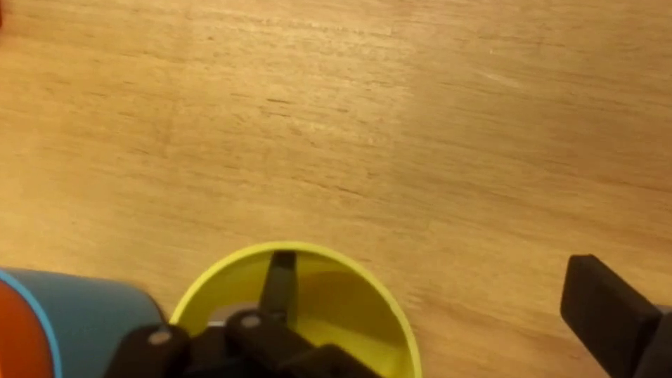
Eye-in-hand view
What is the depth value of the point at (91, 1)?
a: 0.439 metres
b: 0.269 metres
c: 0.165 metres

b

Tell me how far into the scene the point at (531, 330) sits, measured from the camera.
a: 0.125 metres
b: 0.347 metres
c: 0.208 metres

c

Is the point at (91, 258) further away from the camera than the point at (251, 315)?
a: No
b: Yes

b

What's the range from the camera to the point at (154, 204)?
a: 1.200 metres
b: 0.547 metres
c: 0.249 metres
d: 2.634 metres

c

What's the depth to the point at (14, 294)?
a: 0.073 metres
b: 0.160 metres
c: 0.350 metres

b

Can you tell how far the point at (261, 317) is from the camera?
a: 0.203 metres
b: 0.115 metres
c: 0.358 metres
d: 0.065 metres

b

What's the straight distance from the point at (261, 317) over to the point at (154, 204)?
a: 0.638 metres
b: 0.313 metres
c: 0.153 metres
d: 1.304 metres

c

